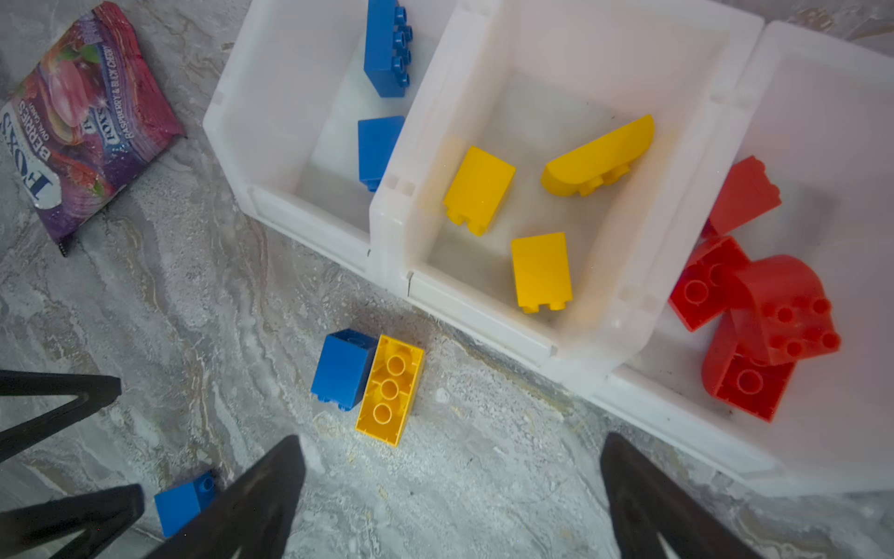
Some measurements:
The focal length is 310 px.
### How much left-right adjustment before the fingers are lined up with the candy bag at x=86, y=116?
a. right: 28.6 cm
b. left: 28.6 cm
b

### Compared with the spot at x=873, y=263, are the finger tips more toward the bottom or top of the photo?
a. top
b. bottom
b

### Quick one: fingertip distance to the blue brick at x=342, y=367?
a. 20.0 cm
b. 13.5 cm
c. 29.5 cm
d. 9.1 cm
b

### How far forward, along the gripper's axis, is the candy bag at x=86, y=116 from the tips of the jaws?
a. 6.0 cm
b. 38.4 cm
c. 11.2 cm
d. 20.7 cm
d

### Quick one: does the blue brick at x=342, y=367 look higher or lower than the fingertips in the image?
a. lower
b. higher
b

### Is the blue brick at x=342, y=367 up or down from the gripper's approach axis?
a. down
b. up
a

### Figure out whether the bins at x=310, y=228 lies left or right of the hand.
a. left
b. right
a

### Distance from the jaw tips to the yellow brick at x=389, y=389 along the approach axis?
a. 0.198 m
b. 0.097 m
b

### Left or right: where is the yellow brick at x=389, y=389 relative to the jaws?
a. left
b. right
a

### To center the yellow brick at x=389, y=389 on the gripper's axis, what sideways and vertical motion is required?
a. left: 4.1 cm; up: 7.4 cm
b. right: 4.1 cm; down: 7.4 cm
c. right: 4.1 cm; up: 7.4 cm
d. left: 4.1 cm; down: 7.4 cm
d

